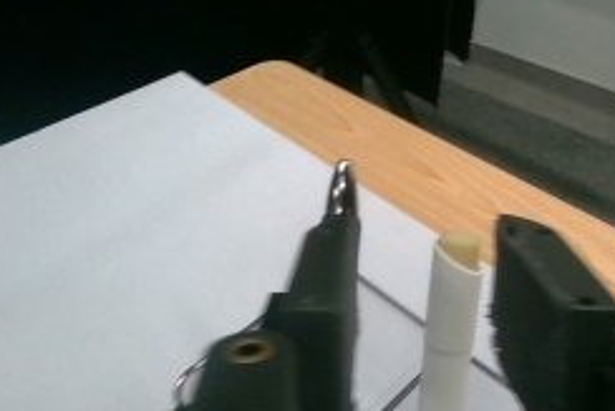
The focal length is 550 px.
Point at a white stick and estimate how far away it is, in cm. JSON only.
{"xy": [454, 271], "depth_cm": 12.7}
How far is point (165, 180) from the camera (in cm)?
36.2
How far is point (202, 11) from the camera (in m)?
1.091
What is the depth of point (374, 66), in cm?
140.9
